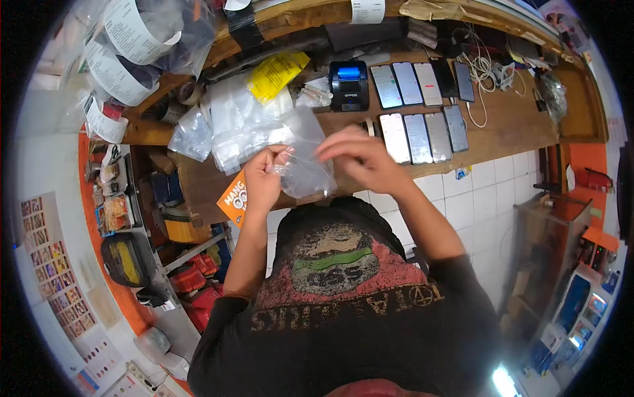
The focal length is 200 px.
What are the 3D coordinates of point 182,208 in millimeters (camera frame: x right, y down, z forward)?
(-981, 108, 1186)

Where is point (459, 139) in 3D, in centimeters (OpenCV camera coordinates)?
(47.8, -18.9, 57.3)

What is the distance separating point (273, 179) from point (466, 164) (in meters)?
0.661

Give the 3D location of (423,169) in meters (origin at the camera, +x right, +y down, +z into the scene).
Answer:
(0.333, -0.078, 0.607)

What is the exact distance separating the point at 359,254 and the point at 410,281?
9.2 centimetres

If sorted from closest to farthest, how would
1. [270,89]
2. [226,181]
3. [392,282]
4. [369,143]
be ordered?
[392,282] < [369,143] < [270,89] < [226,181]

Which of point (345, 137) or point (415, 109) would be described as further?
point (415, 109)

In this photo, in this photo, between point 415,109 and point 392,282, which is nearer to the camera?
point 392,282

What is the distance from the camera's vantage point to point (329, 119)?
0.617 metres

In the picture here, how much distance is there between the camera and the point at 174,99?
0.576 meters

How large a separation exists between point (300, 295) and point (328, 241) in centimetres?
12.0

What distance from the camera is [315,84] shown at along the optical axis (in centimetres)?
58.1

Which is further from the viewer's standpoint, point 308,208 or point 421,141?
point 308,208

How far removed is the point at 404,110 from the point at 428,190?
0.941 metres

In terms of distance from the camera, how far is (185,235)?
1252mm

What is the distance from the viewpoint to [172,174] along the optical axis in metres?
1.266

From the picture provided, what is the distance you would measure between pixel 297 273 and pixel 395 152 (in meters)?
0.491

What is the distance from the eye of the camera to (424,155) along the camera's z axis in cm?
59.9

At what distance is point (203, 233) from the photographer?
4.322ft

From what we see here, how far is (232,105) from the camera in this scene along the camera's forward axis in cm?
60.4

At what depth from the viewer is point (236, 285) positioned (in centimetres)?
36.9

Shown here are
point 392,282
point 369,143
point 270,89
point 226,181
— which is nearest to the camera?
point 392,282

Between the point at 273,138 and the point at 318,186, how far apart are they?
0.312 meters
